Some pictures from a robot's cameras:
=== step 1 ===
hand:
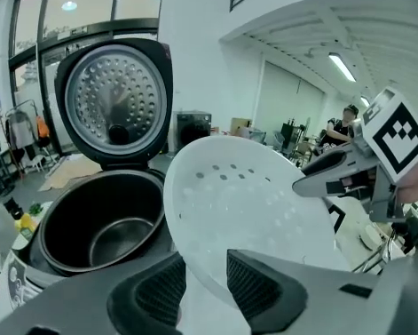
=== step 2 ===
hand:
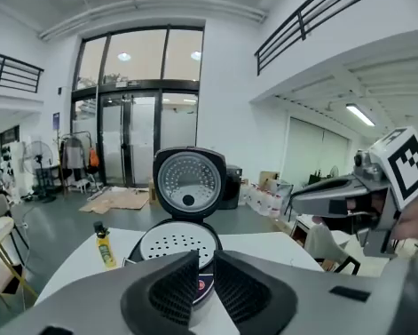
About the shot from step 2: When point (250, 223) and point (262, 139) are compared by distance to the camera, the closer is point (250, 223).
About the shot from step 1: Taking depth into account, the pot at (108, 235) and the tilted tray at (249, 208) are 1.2 ft apart.
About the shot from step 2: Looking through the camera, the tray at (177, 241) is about 1.4 ft away.
